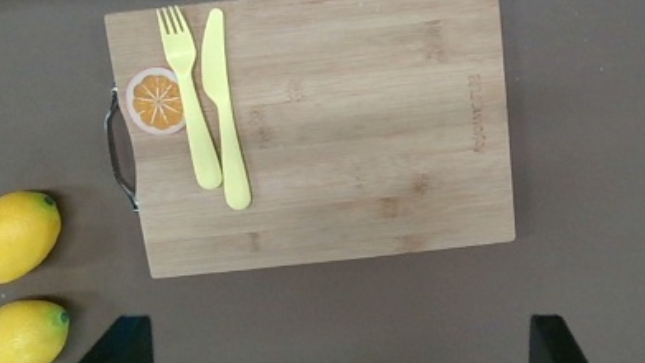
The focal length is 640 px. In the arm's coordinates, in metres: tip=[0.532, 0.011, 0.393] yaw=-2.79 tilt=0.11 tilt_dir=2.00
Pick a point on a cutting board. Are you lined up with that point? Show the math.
Cutting board: at (368, 89)
Going straight down, the gripper lands at: (366, 70)
Gap right in the picture ≈ 0.000 m
Gap up in the picture ≈ -0.016 m
Picture right, in the arm's axes = (cos(yaw), sin(yaw)) = (cos(-2.79), sin(-2.79)) = (-0.939, -0.344)
Picture up, in the arm's axes = (-sin(yaw), cos(yaw)) = (0.344, -0.939)
Move = gap right × picture right + gap up × picture up = 0.000 × (-0.939, -0.344) + (-0.016) × (0.344, -0.939) = (-0.006, 0.015) m
Target = tip + move = (0.532, 0.011) + (-0.006, 0.015) = (0.526, 0.026) m
Distance to move = √((-0.006)² + 0.015²) = 0.016 m
Lined up (within 0.02 m)? 0.016 < 0.02, so yes
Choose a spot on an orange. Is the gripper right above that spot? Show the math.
Orange: at (155, 106)
Going straight down, the gripper lands at: (366, 70)
Gap right in the picture ≈ -0.179 m
Gap up in the picture ≈ -0.025 m
Picture right, in the arm's axes = (cos(yaw), sin(yaw)) = (cos(-2.79), sin(-2.79)) = (-0.939, -0.344)
Picture up, in the arm's axes = (-sin(yaw), cos(yaw)) = (0.344, -0.939)
Move = gap right × picture right + gap up × picture up = -0.179 × (-0.939, -0.344) + (-0.025) × (0.344, -0.939) = (0.159, 0.085) m
Target = tip + move = (0.532, 0.011) + (0.159, 0.085) = (0.691, 0.096) m
Distance to move = √(0.159² + 0.085²) = 0.180 m
Lined up (within 0.02 m)? 0.180 ≥ 0.02, so no
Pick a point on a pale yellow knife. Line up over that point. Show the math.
Pale yellow knife: at (215, 56)
Going straight down, the gripper lands at: (366, 70)
Gap right in the picture ≈ -0.126 m
Gap up in the picture ≈ 0.015 m
Picture right, in the arm's axes = (cos(yaw), sin(yaw)) = (cos(-2.79), sin(-2.79)) = (-0.939, -0.344)
Picture up, in the arm's axes = (-sin(yaw), cos(yaw)) = (0.344, -0.939)
Move = gap right × picture right + gap up × picture up = -0.126 × (-0.939, -0.344) + 0.015 × (0.344, -0.939) = (0.123, 0.029) m
Target = tip + move = (0.532, 0.011) + (0.123, 0.029) = (0.655, 0.040) m
Distance to move = √(0.123² + 0.029²) = 0.126 m
Lined up already (within 0.02 m)? 0.126 ≥ 0.02, so no
